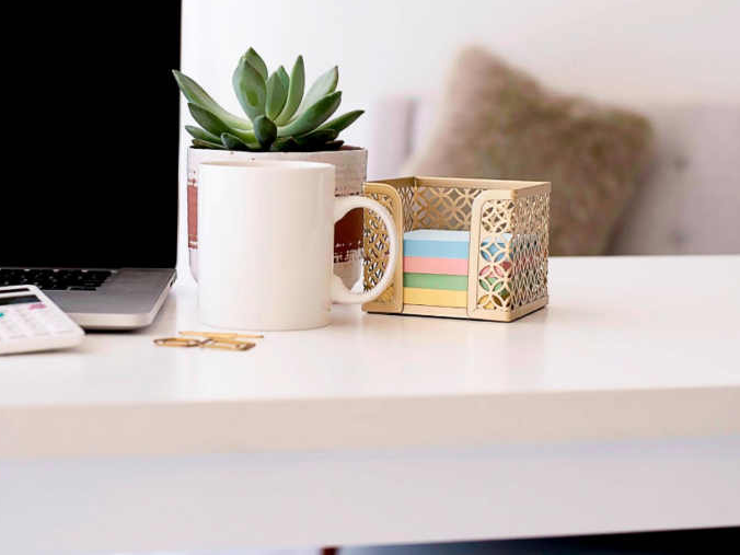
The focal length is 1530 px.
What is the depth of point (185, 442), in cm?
74.6
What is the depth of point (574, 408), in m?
0.767
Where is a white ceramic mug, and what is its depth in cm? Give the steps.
Location: (275, 244)
Edges: (246, 161), (302, 326)
Size in the image = sqrt((302 - 246)^2 + (326 - 161)^2) = 174 px
True size ≈ 10.1 cm
Distance = focal length * true size / size in the image = 1530 * 10.1 / 174 = 88.8 cm
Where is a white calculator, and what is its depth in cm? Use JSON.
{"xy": [7, 320], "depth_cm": 85.2}
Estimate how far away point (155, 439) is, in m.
0.745
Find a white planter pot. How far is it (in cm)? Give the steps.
Location: (344, 186)
Edges: (186, 184), (361, 211)
Size in the image = sqrt((361 - 186)^2 + (211 - 184)^2) = 177 px
True size ≈ 11.5 cm
Distance = focal length * true size / size in the image = 1530 * 11.5 / 177 = 99.4 cm
